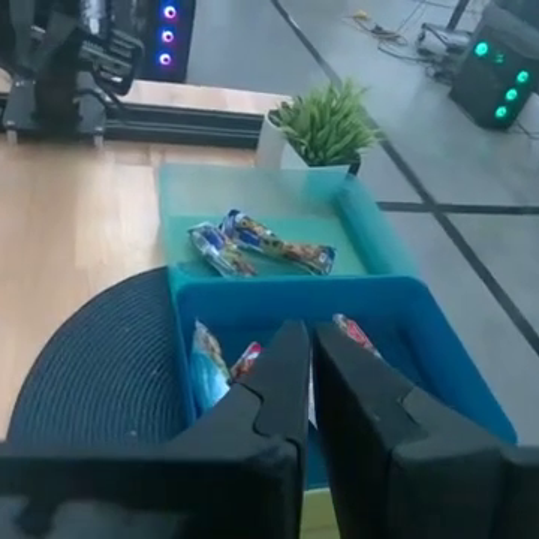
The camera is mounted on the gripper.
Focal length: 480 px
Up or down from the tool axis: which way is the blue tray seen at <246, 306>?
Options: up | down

down

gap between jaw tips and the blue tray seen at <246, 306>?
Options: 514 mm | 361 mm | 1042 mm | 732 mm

361 mm

